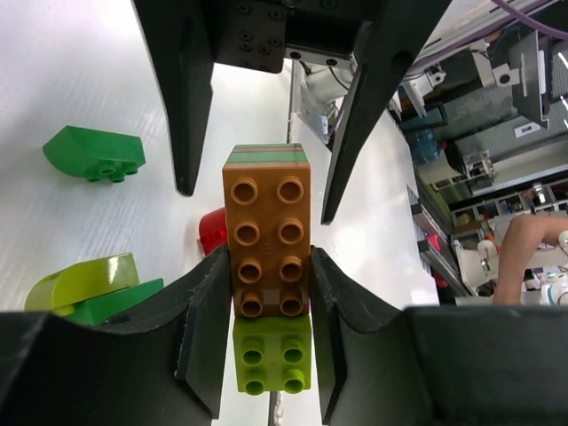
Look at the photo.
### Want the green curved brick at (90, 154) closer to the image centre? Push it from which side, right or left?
left

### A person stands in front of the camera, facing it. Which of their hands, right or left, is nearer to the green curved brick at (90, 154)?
right

